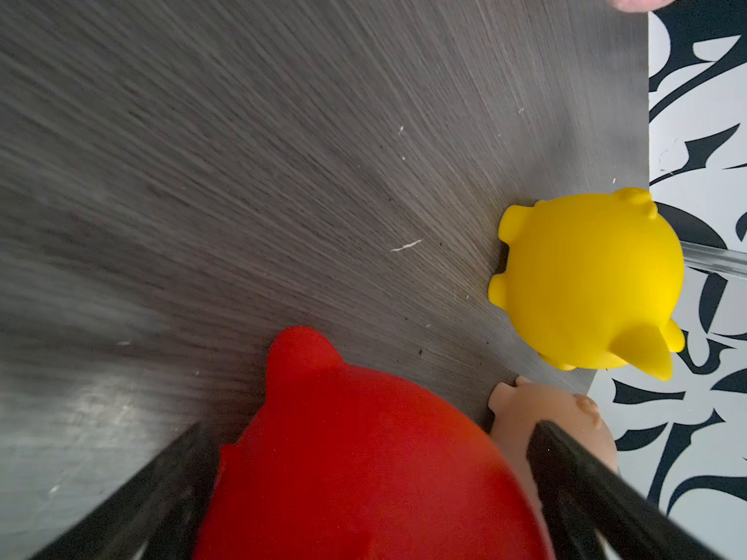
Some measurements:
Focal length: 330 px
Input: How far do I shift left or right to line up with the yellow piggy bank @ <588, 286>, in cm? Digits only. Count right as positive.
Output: +12.9
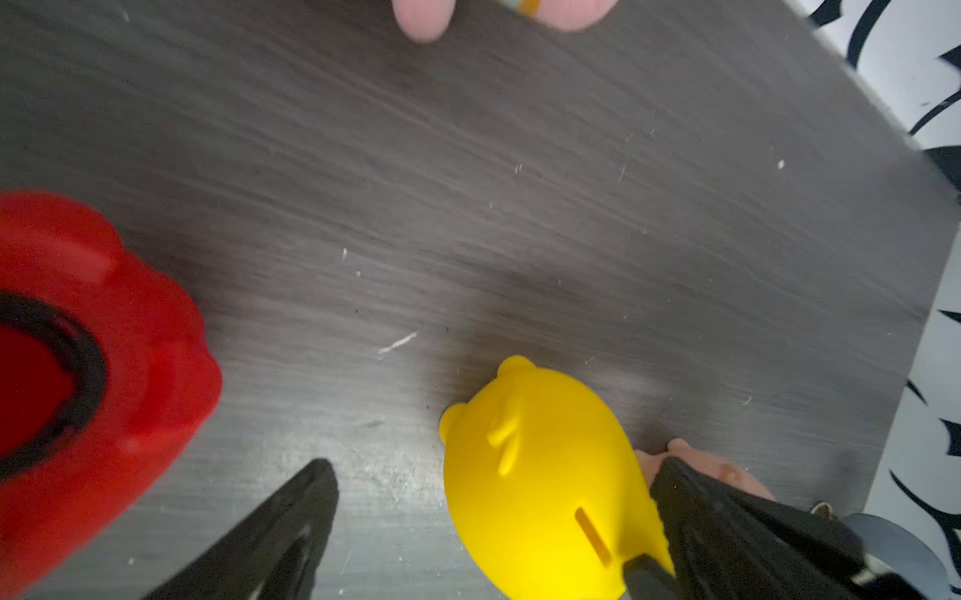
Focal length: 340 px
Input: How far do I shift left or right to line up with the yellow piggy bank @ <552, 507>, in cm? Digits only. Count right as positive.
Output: +2.5
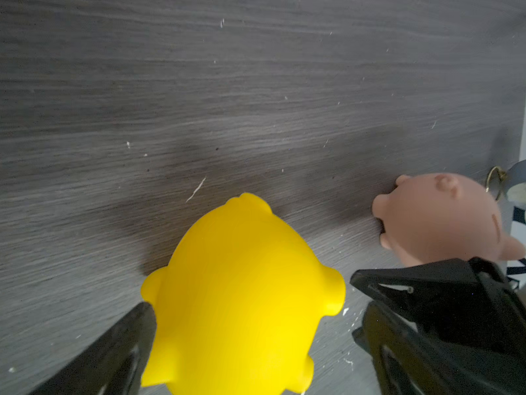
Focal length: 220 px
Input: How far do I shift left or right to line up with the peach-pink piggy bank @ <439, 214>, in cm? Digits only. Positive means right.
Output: +18.0
